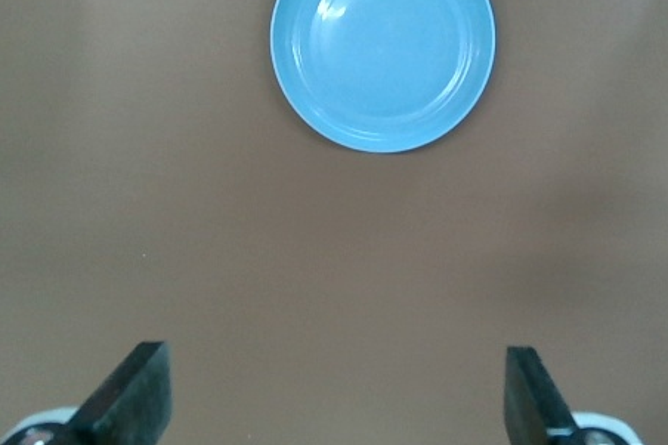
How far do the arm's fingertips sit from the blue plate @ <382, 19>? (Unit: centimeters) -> Roughly 40.2 centimeters.
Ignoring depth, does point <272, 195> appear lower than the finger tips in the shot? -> No.
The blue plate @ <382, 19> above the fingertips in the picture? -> Yes.
